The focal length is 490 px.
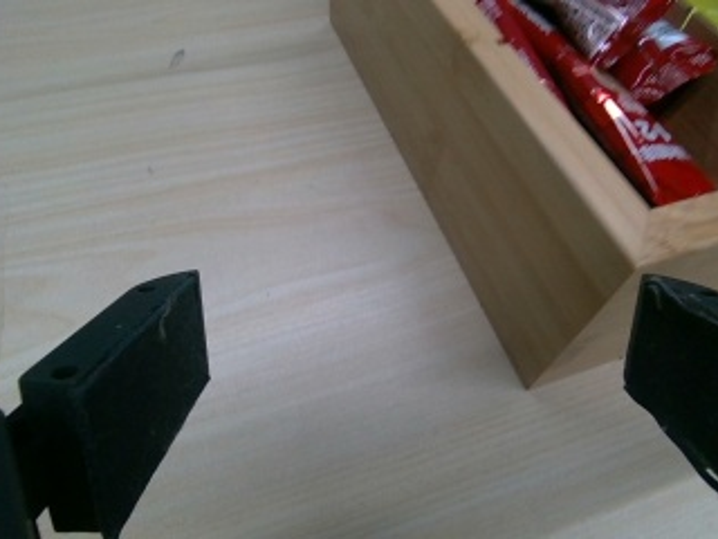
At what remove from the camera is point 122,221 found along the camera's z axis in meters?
0.195

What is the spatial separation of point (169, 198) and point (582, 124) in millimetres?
157

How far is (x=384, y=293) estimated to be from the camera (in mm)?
179

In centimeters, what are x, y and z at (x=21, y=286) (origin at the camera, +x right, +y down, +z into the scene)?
(-12.2, 0.6, 17.9)

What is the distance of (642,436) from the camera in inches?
5.93

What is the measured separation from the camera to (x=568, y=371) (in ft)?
0.509

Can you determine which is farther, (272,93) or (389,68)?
(272,93)

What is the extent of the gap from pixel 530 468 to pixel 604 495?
22 millimetres

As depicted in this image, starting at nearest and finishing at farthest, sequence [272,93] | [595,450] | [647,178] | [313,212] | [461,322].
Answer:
[647,178]
[595,450]
[461,322]
[313,212]
[272,93]

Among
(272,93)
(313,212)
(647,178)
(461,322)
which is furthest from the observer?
(272,93)

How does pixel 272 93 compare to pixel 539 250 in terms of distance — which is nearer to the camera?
pixel 539 250

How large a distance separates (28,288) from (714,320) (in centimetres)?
20.3

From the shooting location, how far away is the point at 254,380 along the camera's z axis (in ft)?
0.525

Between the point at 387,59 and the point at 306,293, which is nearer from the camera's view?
the point at 306,293

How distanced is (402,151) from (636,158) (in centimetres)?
10.5

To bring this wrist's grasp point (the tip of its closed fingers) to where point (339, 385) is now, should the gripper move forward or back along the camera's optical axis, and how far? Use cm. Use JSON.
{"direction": "forward", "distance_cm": 4.6}

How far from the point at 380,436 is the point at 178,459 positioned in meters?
0.061

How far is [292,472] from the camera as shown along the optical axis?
0.144m

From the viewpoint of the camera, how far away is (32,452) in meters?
0.061

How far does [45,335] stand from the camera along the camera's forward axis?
168mm

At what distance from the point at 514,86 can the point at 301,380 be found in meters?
0.109

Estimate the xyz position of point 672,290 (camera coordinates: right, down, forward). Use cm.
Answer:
(5.0, 0.3, 7.5)

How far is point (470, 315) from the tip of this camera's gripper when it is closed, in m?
0.067

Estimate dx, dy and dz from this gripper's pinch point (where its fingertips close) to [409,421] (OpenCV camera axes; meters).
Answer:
(0.003, 0.040, 0.040)

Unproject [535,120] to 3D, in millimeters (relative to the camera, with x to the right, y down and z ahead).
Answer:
(45, -38, 123)

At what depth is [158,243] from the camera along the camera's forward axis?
190 mm

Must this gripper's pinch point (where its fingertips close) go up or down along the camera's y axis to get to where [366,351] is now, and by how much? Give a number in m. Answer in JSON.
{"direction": "down", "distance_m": 0.020}
